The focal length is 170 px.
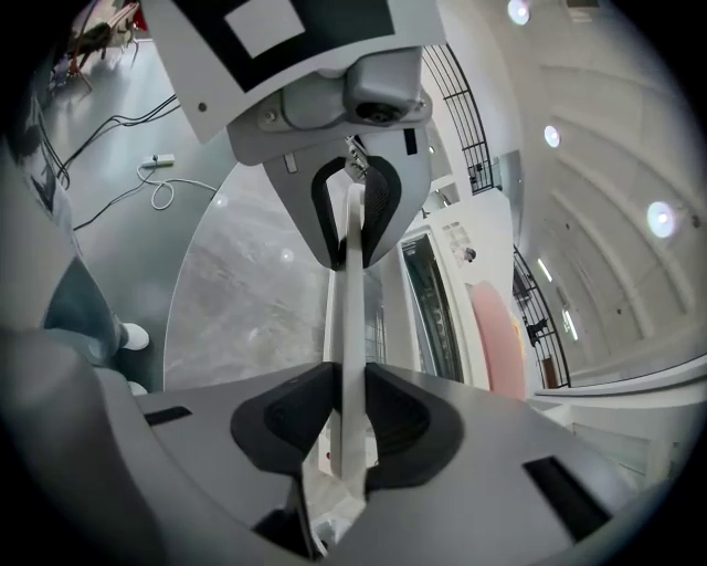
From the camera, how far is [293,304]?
0.294 m

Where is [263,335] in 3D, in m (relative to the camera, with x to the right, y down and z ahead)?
(-0.138, 0.085, 0.233)

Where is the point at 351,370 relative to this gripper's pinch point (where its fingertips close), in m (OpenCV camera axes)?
(0.006, 0.006, -0.006)

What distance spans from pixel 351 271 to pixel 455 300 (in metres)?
0.148

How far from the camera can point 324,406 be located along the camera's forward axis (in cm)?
8.9

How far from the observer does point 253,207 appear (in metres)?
0.277

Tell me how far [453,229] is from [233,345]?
197.80 inches

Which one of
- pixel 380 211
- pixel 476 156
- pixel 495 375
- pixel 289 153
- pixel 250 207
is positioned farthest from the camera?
pixel 476 156

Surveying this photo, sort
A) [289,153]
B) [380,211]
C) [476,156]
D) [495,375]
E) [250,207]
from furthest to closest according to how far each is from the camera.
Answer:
[476,156] > [250,207] > [495,375] > [380,211] > [289,153]

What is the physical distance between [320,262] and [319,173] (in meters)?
0.069

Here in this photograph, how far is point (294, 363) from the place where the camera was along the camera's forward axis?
26.1 cm

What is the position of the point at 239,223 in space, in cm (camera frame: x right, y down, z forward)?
(-19.5, -9.8, 24.6)

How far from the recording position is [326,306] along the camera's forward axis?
356mm

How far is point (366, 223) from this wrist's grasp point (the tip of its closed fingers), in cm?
10.7

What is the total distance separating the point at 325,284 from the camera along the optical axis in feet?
1.225

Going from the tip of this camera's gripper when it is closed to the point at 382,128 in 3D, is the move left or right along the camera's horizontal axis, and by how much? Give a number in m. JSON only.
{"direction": "right", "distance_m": 0.022}

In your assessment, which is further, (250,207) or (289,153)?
(250,207)

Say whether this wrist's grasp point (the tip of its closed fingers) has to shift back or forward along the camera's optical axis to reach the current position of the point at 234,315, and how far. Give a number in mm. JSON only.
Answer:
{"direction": "forward", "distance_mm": 100}

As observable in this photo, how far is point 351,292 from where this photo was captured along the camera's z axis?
0.400 feet

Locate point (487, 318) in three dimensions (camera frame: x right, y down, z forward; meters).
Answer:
(0.161, 0.046, 0.164)

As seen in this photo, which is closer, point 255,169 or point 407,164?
point 407,164

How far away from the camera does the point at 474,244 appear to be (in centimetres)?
351.9

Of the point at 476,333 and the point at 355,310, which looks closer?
the point at 355,310

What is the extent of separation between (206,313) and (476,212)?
18.060 feet

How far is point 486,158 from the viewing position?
3429 millimetres

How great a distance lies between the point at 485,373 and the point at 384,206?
0.645 feet

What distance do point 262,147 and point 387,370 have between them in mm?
141
